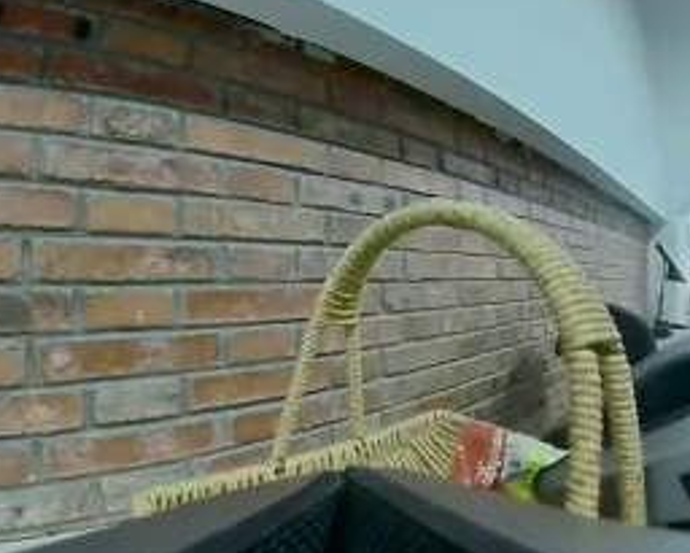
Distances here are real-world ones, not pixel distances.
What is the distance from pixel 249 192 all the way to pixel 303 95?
198 mm

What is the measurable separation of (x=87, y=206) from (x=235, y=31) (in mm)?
341

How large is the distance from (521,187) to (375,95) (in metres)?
0.60

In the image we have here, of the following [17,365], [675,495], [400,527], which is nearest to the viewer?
[400,527]

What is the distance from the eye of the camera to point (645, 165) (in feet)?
6.02

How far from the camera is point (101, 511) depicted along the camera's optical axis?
1.406 ft

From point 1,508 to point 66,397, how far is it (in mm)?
160

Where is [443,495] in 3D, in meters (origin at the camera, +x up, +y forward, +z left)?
(-0.054, 0.092, -0.024)

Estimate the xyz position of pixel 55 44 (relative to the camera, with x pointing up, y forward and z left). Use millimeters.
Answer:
(282, 393, 352)

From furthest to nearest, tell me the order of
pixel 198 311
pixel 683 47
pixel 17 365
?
pixel 683 47 → pixel 198 311 → pixel 17 365

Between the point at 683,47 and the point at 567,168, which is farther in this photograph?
the point at 683,47

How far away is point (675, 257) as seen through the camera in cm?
239.6

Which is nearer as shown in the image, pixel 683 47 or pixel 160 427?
pixel 160 427

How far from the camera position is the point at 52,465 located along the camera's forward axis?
39.7 cm

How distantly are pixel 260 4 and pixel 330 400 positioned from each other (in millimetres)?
612

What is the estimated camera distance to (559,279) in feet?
0.35

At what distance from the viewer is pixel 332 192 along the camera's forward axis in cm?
67.1

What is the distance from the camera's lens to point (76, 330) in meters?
0.42

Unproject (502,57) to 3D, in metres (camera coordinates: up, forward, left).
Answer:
(0.476, 0.791, -0.344)

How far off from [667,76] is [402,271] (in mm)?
2938

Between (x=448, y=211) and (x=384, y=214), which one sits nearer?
(x=448, y=211)

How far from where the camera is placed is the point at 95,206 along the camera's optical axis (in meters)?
0.44

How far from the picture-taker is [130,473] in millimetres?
457
